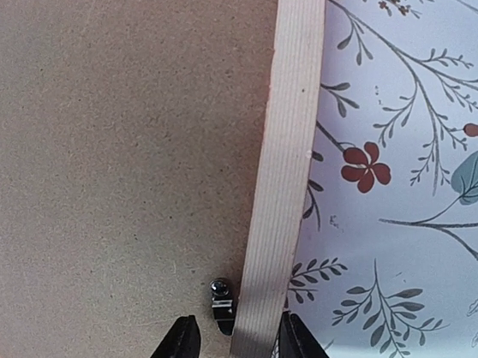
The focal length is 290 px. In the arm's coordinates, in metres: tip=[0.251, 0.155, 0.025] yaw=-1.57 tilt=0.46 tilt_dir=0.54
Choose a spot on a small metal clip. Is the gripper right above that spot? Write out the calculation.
Small metal clip: pixel (220, 288)
Where the gripper would land: (241, 318)
Error right in the picture: about -0.011 m
Error up in the picture: about 0.007 m
Picture right, in the arm's axes = (cos(yaw), sin(yaw)) = (cos(-1.57), sin(-1.57)) = (0.001, -1.000)
Picture up, in the arm's axes = (-sin(yaw), cos(yaw)) = (1.000, 0.001)
Move = error right * picture right + error up * picture up = -0.011 * (0.001, -1.000) + 0.007 * (1.000, 0.001) = (0.007, 0.011) m
Goal = tip + move = (0.251, 0.155) + (0.007, 0.011) = (0.258, 0.166) m
Distance to move = sqrt(0.007^2 + 0.011^2) = 0.013 m
Lined up (within 0.02 m)? 0.013 < 0.02, so yes
